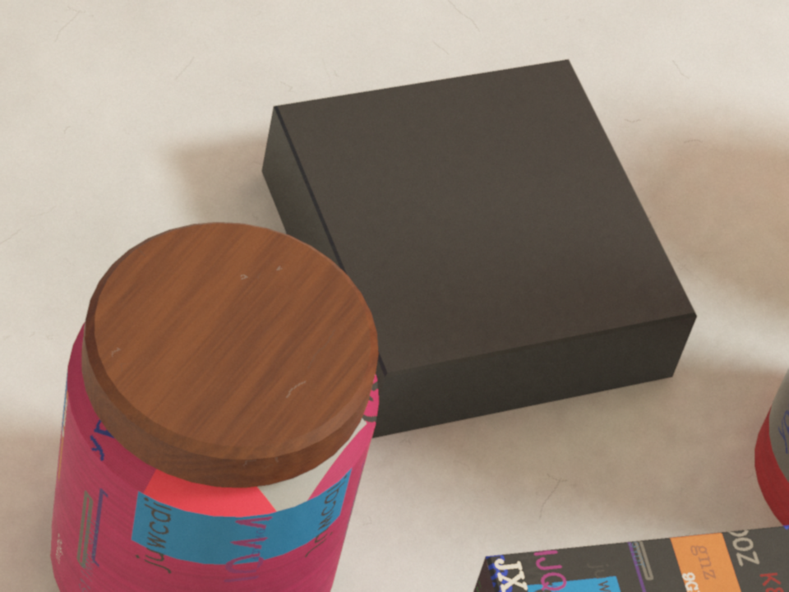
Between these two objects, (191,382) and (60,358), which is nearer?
(191,382)

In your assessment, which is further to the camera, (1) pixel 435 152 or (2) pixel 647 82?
(2) pixel 647 82

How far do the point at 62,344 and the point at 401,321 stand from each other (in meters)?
0.090

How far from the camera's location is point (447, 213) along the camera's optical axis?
694 mm

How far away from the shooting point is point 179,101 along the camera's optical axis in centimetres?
74.2

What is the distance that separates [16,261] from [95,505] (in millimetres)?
129

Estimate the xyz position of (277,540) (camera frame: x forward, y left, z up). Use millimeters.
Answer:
(584, 26, -54)

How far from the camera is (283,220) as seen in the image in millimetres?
718

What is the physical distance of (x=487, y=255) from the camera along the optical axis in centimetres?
68.8

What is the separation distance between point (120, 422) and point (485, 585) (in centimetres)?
8.5

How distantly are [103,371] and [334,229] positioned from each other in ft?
0.438

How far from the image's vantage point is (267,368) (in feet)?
1.874

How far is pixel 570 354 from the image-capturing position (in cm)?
68.1

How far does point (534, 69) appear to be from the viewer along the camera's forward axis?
0.731 metres

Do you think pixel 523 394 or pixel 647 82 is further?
pixel 647 82

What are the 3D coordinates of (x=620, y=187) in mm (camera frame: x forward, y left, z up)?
(709, -61, 29)

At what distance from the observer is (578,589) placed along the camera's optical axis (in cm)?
54.9
